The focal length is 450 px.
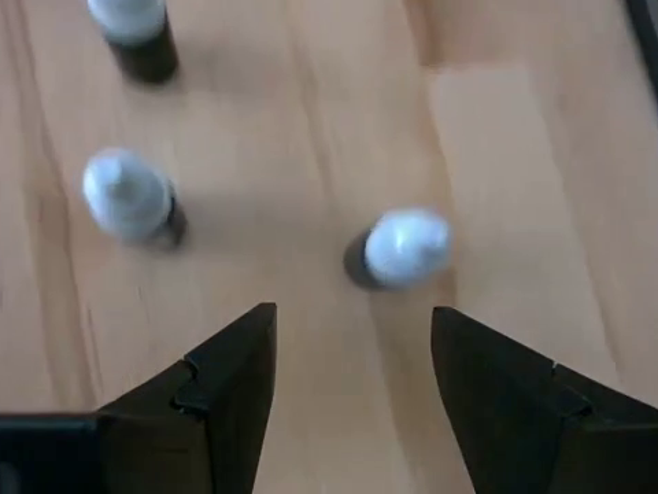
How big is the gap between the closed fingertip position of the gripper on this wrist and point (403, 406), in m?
0.05

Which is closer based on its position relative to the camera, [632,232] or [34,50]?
[34,50]

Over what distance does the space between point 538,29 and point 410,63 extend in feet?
0.17

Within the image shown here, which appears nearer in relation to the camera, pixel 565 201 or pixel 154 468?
pixel 154 468

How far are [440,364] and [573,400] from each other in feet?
0.12

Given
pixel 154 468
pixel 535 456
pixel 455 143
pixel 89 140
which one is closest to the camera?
pixel 154 468

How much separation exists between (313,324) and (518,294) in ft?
0.24

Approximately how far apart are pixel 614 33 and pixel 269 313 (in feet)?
0.59

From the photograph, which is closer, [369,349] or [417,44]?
[369,349]

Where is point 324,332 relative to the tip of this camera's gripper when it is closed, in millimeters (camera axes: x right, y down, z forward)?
(-10, 7, 32)

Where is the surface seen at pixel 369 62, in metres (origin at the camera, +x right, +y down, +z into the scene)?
(0.014, -0.066, 0.160)

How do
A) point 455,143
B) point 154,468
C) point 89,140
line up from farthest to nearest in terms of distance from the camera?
point 455,143
point 89,140
point 154,468

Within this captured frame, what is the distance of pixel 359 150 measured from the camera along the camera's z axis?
6.05 inches

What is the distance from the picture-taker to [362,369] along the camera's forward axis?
0.14 m

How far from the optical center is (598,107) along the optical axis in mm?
170

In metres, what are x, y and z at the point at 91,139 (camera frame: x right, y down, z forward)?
(-0.074, -0.033, 0.136)

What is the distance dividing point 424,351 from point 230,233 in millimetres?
73

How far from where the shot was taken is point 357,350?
142 millimetres

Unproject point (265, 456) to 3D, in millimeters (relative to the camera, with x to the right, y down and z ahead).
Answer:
(-19, 62, 131)

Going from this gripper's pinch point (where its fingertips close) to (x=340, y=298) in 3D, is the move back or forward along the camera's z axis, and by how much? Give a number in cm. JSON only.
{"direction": "forward", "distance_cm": 3.4}

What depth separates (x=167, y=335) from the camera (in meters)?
0.13

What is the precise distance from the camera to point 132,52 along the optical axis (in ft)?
0.40

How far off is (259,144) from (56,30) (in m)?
0.07

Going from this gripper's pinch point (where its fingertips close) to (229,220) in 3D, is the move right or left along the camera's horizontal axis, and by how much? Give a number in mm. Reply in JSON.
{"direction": "left", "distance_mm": 40}

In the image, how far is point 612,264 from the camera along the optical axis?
165 millimetres

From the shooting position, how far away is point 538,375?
7.1 centimetres

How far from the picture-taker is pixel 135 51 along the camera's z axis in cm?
12.0
